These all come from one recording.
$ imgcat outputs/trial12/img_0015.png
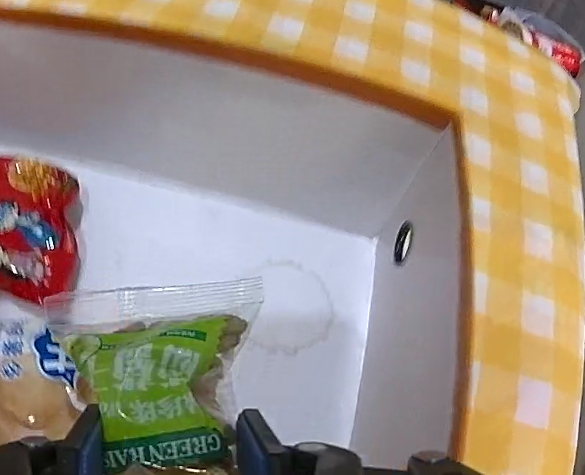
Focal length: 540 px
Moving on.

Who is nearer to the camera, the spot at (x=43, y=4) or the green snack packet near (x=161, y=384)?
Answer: the green snack packet near (x=161, y=384)
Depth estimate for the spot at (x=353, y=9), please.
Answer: 18.6 inches
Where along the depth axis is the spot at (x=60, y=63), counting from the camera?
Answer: 9.8 inches
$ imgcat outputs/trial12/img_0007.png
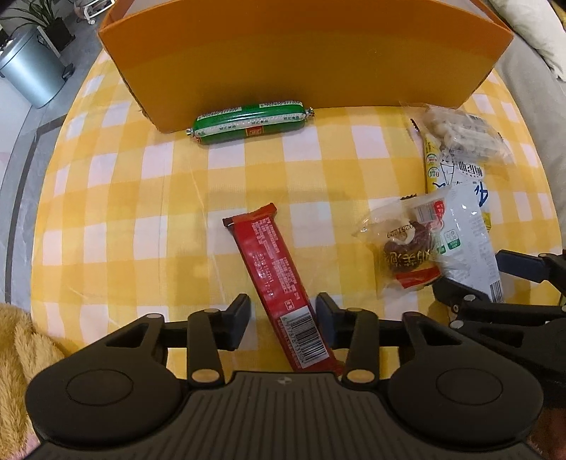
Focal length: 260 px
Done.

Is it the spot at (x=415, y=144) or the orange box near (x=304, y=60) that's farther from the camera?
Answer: the spot at (x=415, y=144)
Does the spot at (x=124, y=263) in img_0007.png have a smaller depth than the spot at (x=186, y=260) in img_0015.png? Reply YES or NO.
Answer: YES
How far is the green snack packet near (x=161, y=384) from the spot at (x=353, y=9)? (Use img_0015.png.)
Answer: 16.9 inches
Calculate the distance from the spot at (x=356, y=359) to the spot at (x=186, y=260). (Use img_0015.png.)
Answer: 4.3 inches
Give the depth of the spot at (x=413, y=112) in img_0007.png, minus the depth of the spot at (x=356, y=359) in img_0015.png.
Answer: -4.0 inches
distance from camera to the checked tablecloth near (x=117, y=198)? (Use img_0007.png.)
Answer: 7.1 inches
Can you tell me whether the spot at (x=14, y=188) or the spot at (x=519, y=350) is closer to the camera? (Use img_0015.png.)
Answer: the spot at (x=14, y=188)
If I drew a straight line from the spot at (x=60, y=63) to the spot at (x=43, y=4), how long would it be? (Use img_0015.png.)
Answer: 8.0 inches
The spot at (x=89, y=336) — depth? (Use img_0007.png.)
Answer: 6.2 inches
